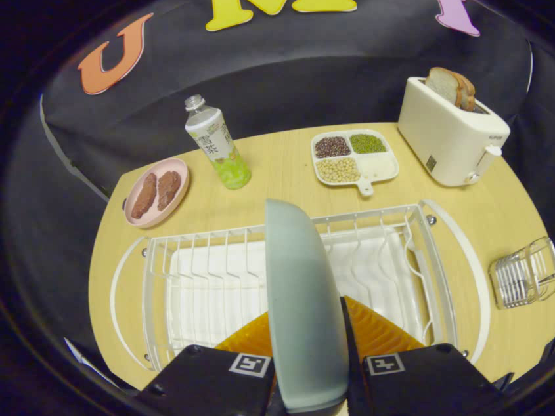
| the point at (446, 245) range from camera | 264 mm. |
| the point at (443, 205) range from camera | 312 mm. |
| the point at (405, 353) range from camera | 52 mm. |
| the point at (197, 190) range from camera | 473 mm. |
